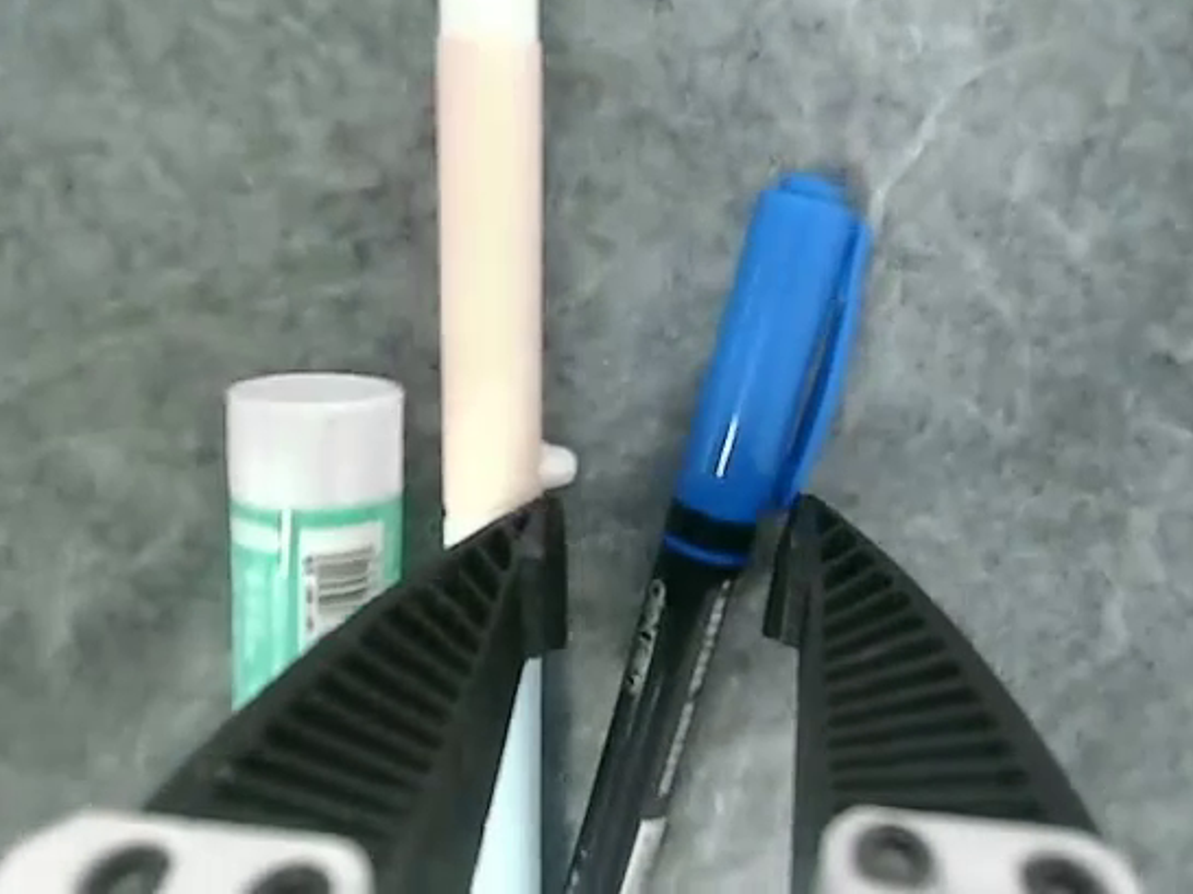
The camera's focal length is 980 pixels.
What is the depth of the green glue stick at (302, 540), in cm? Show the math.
Physical size ≈ 1.9 cm
Endpoints: (230, 542), (403, 538)
Apparent size = √((403 - 230)² + (542 - 538)²) = 173 px
Distance = focal length × physical size / apparent size = 980 × 1.9 / 173 = 10.8 cm
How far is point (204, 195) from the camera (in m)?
0.123
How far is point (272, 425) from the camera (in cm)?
11.1
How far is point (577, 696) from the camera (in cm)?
13.1
